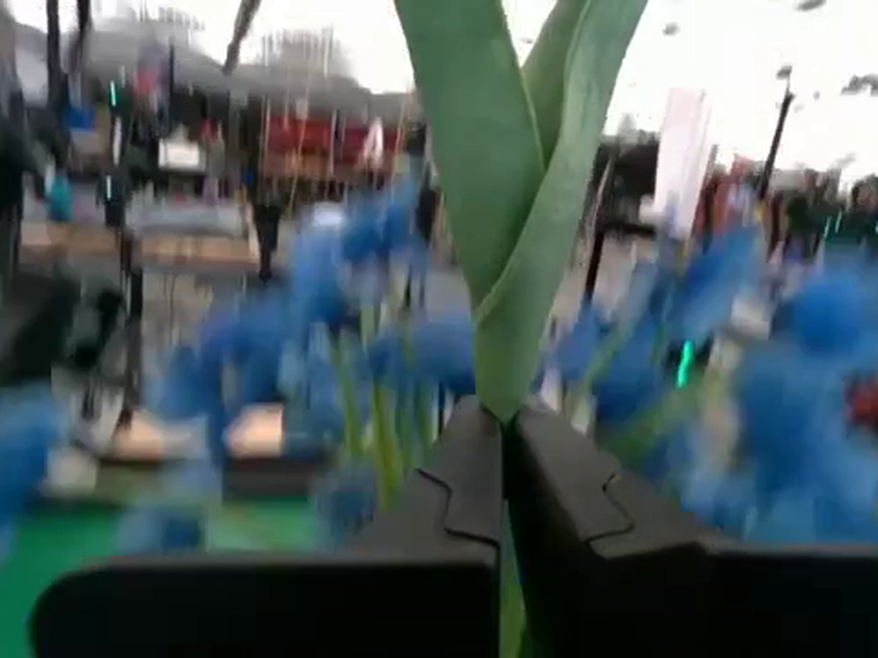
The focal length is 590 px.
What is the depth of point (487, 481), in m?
0.071
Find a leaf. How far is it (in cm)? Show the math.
Pixel: (474, 101)
Edge pixels: (435, 154), (537, 129)
Size in the image = sqrt((537 - 435)^2 + (154 - 129)^2) = 105 px
True size: about 1.7 cm
Depth = focal length * true size / size in the image = 590 * 1.7 / 105 = 9.6 cm
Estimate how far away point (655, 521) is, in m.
0.061
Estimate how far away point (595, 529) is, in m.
0.060
